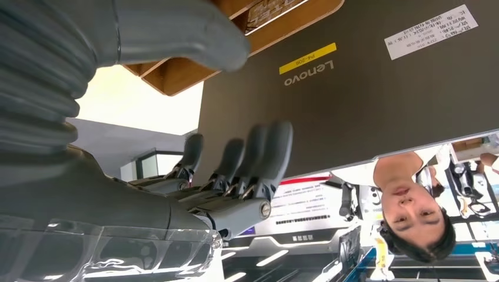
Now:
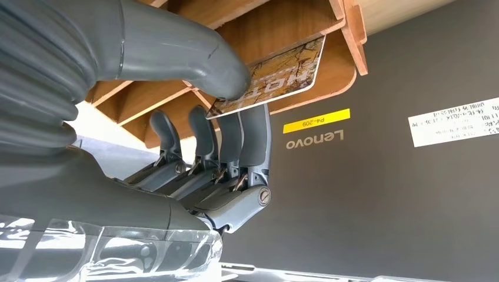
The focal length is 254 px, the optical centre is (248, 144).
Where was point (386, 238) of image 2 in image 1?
[377, 130]
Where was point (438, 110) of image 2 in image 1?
[407, 28]
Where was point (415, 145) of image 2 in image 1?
[392, 58]
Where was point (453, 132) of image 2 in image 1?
[419, 42]
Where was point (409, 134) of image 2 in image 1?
[386, 51]
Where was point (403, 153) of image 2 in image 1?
[384, 69]
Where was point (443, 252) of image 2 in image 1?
[419, 128]
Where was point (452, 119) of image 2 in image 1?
[418, 33]
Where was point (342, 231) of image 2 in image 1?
[342, 135]
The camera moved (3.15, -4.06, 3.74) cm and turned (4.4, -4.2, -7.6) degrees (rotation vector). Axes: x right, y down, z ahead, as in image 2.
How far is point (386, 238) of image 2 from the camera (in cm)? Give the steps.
In image 1: (377, 130)
Lens distortion: small
Corrected for the turn = (377, 130) rotated by (-4.4, 4.2, 7.6) degrees = (401, 168)
Disparity in y = 168 - 238 = -70 px
Pixels from centre = 168 - 144 = 24 px
Depth = (focal length * move down - pixels from centre * move ahead) / disparity = (254 * (-4.06) - 24 * 3.74) / (-70) = (-1031.24 - 89.76) / (-70) = -1121 / (-70) = 16.0 cm
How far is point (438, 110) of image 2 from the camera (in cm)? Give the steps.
In image 1: (407, 28)
Lens distortion: small
Corrected for the turn = (407, 28) rotated by (-4.4, 4.2, 7.6) degrees = (442, 69)
Disparity in y = 69 - 110 = -41 px
Pixels from centre = 69 - 144 = -75 px
Depth = (focal length * move down - pixels from centre * move ahead) / disparity = (254 * (-4.06) - (-75) * 3.74) / (-41) = (-1031.24 - (-280.5)) / (-41) = -750.74 / (-41) = 18.3 cm
